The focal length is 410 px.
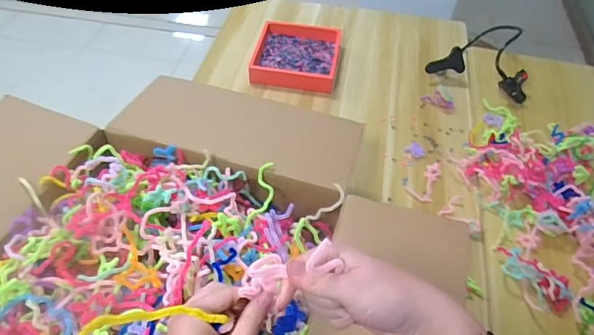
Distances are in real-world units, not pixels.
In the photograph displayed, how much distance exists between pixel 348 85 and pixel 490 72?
20.03 inches

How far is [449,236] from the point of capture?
663 millimetres

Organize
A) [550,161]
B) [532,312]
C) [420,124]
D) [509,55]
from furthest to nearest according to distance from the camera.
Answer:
[509,55], [420,124], [550,161], [532,312]

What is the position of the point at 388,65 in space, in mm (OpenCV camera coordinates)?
(315, -353, 1423)

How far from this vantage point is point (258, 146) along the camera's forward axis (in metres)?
1.02

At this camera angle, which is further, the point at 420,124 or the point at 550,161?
the point at 420,124

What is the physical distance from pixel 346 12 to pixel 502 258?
110.4 centimetres

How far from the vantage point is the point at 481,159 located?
3.486 ft

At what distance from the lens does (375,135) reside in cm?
116.4

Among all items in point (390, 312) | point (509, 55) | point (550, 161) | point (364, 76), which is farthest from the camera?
point (509, 55)

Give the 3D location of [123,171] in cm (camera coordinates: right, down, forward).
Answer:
(-30.7, 0.7, 72.9)

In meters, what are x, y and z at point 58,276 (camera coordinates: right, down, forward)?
(-0.360, 0.164, 0.622)

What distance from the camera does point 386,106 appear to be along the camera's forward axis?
125.9 centimetres

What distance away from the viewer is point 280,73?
127.0cm

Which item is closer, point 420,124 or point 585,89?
point 420,124

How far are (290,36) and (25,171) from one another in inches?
36.72

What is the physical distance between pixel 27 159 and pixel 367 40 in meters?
1.14

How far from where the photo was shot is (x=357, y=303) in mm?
336

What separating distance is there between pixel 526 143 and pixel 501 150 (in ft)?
0.27

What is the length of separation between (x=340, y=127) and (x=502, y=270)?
473mm

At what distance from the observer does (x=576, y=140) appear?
1094mm

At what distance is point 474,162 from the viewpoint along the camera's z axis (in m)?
1.08

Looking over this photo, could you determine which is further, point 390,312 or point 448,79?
point 448,79
